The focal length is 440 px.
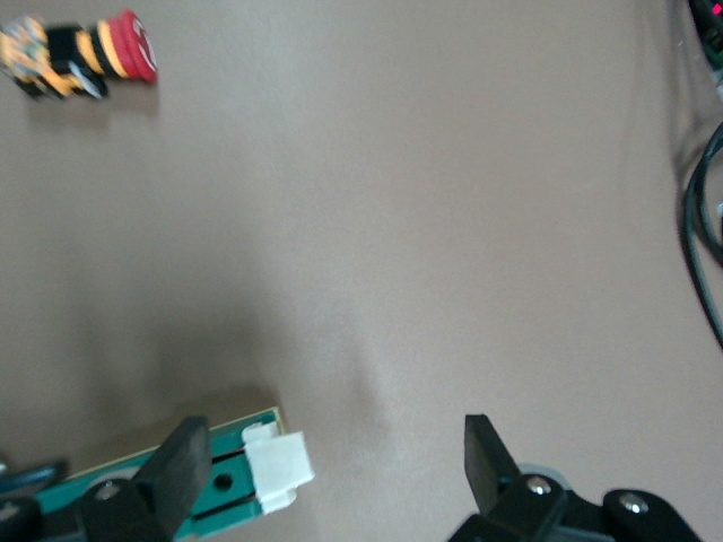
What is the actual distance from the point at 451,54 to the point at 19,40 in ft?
0.931

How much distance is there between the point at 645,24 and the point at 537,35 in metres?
0.105

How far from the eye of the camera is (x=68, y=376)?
0.245 meters

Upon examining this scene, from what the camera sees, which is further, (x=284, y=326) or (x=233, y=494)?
(x=284, y=326)

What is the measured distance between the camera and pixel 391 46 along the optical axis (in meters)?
0.324

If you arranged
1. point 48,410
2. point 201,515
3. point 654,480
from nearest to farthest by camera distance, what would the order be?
point 201,515, point 48,410, point 654,480

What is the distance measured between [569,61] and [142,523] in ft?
1.318

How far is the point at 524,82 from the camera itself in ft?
1.107

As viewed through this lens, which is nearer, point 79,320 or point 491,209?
point 79,320

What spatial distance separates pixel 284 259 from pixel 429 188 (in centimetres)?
11.3

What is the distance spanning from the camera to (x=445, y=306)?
29.1 cm

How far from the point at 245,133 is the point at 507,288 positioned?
206 millimetres

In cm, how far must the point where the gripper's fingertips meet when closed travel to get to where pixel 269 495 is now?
7.1

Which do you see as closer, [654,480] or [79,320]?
[79,320]

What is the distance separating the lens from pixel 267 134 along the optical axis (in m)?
0.294

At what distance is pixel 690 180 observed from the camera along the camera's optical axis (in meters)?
0.337

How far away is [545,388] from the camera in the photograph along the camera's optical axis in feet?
0.956

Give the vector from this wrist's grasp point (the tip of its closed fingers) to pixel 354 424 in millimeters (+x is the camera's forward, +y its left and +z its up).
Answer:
(103, -5, -33)

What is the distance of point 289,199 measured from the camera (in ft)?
0.943

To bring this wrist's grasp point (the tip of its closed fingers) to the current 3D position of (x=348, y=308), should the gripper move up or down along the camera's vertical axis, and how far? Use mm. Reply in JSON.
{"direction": "up", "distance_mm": 37}

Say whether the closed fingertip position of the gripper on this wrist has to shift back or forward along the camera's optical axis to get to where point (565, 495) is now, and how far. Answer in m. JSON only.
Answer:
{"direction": "back", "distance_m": 0.061}

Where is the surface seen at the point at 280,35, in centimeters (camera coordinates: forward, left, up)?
(31.0, 6.0, 17.0)

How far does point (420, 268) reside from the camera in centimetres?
29.3

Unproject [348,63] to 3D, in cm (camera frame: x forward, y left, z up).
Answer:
(31.5, 1.2, 15.1)

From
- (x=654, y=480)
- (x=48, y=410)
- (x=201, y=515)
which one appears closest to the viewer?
(x=201, y=515)

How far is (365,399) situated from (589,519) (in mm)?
180

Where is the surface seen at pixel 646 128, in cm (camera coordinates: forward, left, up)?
(34.8, -22.7, 11.6)
